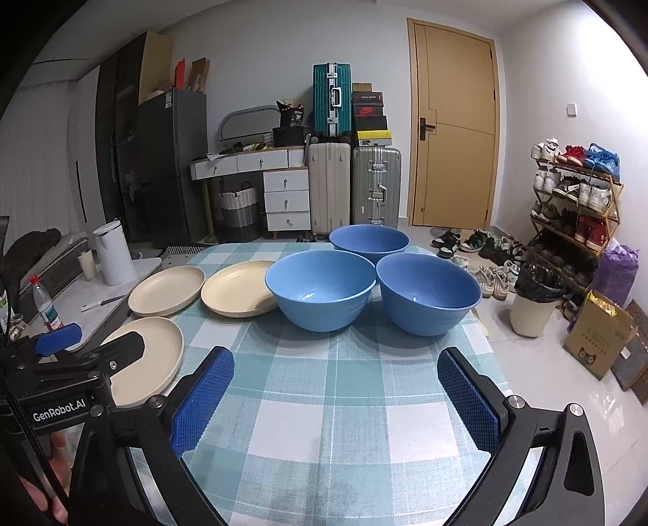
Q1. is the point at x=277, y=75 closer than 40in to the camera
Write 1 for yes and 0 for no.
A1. 0

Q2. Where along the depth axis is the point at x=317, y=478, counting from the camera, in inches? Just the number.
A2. 7.4

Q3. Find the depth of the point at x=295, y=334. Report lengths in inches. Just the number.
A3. 15.0

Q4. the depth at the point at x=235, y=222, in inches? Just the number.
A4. 72.8

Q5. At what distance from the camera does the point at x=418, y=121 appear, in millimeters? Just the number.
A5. 1791

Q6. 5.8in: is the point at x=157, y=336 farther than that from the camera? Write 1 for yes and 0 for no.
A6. 1

